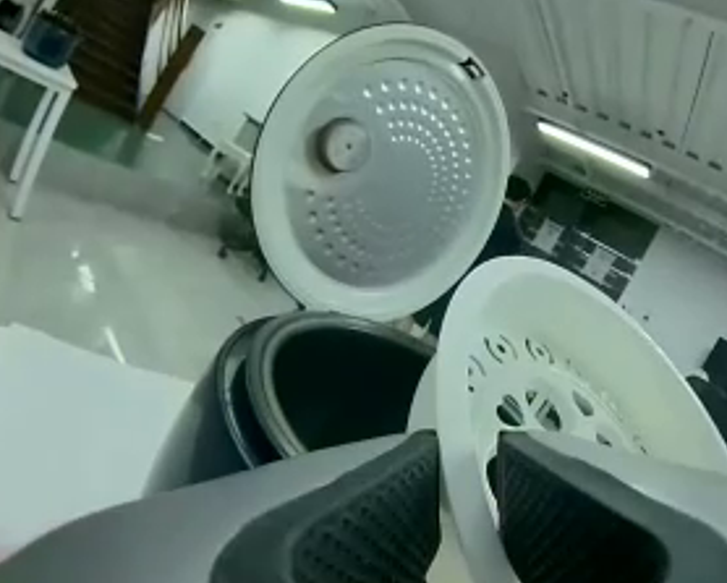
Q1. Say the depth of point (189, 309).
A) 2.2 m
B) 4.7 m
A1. A) 2.2 m

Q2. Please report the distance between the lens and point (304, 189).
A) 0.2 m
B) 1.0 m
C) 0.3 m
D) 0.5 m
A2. C) 0.3 m

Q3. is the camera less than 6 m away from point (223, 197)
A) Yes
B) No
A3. A) Yes

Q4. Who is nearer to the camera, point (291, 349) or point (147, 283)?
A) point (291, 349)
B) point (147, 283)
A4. A) point (291, 349)

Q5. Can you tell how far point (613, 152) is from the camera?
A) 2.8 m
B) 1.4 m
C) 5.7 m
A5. A) 2.8 m

